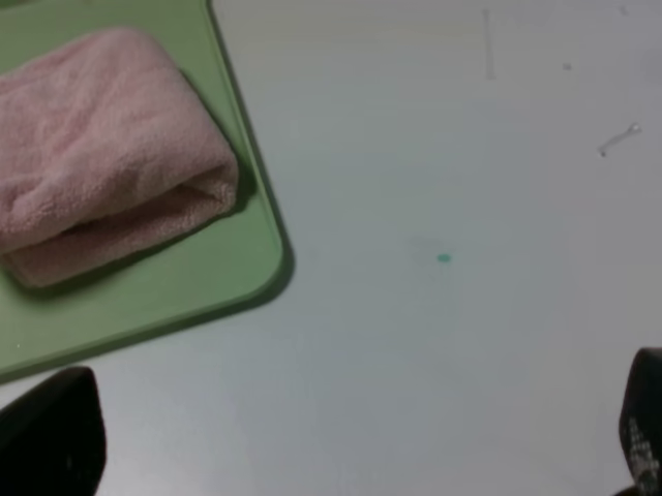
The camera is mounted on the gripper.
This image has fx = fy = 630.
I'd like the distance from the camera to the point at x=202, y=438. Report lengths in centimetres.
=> roughly 35.1 centimetres
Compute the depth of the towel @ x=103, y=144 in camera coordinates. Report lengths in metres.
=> roughly 0.395 metres
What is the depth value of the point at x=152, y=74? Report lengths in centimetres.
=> roughly 43.7 centimetres
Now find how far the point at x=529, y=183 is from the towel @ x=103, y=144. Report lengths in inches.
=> roughly 11.0 inches
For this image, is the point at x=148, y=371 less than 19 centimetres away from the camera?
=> no
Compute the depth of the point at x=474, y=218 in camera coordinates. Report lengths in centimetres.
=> roughly 41.9 centimetres
